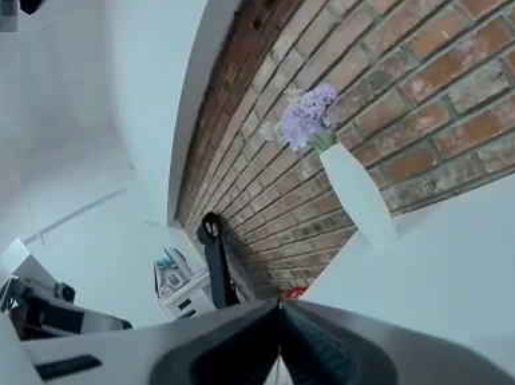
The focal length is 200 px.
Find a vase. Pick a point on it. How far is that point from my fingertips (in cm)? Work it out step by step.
Where the fingertips would meet: at (266, 297), depth ≈ 10.7 cm
Vase: at (355, 189), depth ≈ 36.0 cm
Forward = object depth - fingertip depth = 36.0 - 10.7 = 25.3 cm
Right of the fingertips ≈ 14.8 cm
Down from the fingertips ≈ -7.7 cm
Straight-line distance = √(forward² + right² + down²) = √(25.3² + 14.8² + (-7.7)²) = 30.3 cm
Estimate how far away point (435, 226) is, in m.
0.304
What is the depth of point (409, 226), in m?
0.365
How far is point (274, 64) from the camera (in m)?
0.489
